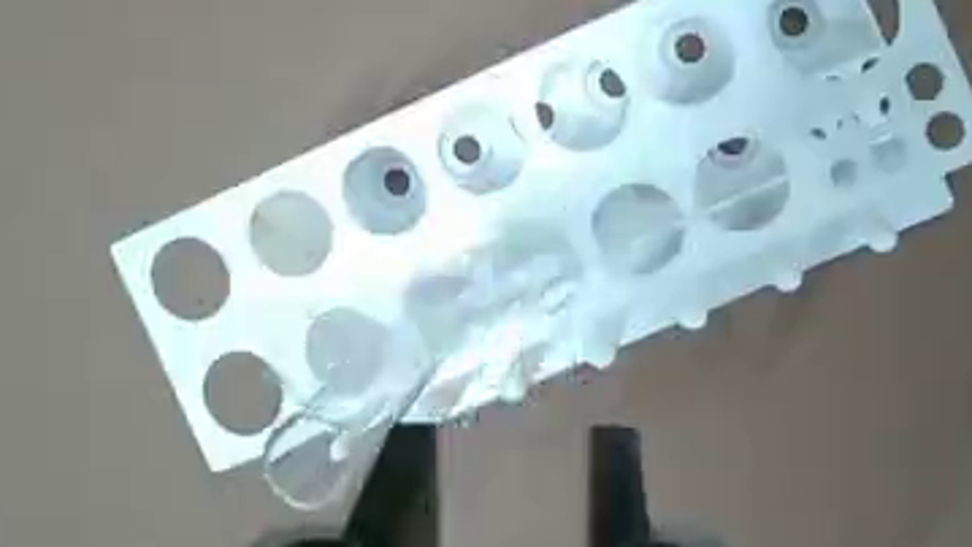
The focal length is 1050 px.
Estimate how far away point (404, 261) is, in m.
0.27
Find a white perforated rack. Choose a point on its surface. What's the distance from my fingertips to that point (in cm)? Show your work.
Where the fingertips would meet: at (515, 480), depth ≈ 15.6 cm
White perforated rack: at (748, 125), depth ≈ 25.6 cm
Forward = object depth − fingertip depth = 25.6 − 15.6 = 10.0 cm
Right of the fingertips ≈ 5.2 cm
Down from the fingertips ≈ -5.4 cm
Distance = √(forward² + right² + down²) = √(10.0² + 5.2² + (-5.4)²) = 12.5 cm
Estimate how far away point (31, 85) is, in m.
0.38
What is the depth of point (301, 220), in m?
0.27
